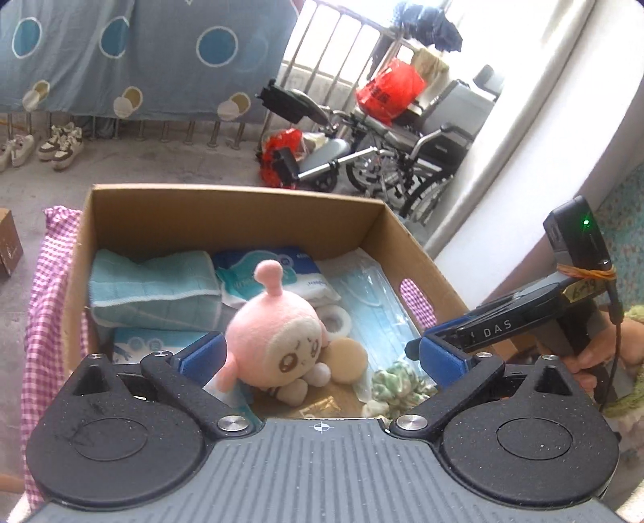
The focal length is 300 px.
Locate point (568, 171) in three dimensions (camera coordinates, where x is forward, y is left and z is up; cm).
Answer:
(65.8, -74.1, 28.4)

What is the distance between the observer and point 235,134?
153.4 cm

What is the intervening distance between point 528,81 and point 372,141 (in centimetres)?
70.8

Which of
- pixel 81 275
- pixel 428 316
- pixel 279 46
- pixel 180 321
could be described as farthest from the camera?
pixel 279 46

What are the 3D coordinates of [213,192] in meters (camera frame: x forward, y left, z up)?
(0.272, 0.105, 0.070)

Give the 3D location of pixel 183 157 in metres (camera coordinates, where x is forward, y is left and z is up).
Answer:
(1.319, 0.693, 0.534)

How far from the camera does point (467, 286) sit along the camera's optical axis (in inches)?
40.08

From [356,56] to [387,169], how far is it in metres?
0.84

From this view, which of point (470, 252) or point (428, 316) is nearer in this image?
point (428, 316)

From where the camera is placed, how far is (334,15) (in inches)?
45.74

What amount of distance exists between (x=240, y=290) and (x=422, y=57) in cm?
188.2

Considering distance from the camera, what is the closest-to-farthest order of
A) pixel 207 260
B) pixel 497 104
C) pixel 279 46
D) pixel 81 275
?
pixel 81 275 → pixel 207 260 → pixel 497 104 → pixel 279 46

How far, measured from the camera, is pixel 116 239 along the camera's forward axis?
24.5 centimetres

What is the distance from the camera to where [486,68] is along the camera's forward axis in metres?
1.19

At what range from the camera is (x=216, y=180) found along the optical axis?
4.217 feet

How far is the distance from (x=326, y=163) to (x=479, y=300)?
72.5 centimetres

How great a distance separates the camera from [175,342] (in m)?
0.24

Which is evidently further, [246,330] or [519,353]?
[519,353]

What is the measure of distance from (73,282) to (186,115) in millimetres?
1462

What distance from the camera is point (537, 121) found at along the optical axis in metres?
0.72

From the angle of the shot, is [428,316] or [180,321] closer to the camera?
[180,321]

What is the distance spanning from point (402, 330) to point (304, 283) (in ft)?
0.45

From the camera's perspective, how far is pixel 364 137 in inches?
57.52
